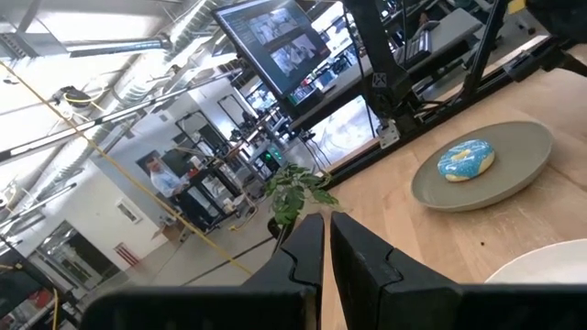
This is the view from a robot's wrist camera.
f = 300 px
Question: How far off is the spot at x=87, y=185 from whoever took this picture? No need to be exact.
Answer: 197 in.

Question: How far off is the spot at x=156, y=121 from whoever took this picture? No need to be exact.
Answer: 197 in.

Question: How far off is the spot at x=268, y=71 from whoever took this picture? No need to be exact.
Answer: 46 in.

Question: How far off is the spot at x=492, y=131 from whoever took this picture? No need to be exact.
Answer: 19 in.

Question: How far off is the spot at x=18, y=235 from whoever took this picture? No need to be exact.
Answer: 178 in.

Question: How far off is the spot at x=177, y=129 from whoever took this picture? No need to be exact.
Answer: 198 in.

